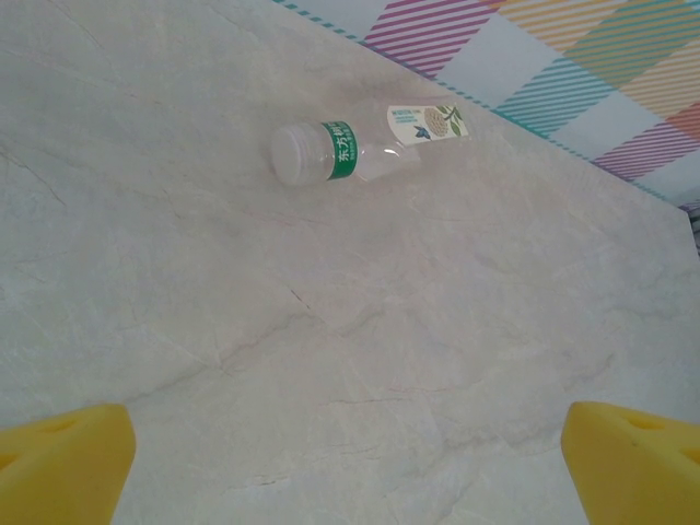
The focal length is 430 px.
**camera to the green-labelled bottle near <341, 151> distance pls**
11in

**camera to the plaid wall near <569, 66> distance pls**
17in

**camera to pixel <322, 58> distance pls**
15in

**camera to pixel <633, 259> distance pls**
20in

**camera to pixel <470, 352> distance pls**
14in

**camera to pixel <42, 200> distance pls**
9in

